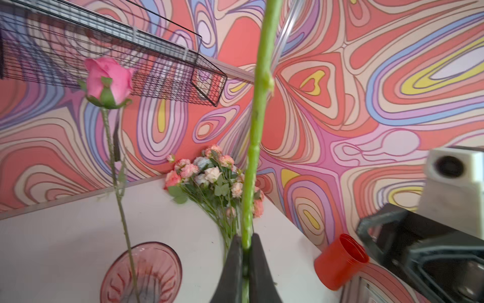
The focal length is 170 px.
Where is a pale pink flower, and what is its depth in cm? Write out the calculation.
Pixel: (190, 168)
Endpoints: (180, 175), (196, 166)
Size in the image = sqrt((196 - 180)^2 + (175 - 166)^2) = 18 px
Real size: about 7.2 cm
Depth = focal length * real size / size in the image = 170 * 7.2 / 18 = 68.0 cm
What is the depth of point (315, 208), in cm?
75.9
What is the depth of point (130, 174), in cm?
61.6
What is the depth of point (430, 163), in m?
0.183
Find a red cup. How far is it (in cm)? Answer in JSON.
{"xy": [343, 258], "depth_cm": 54.2}
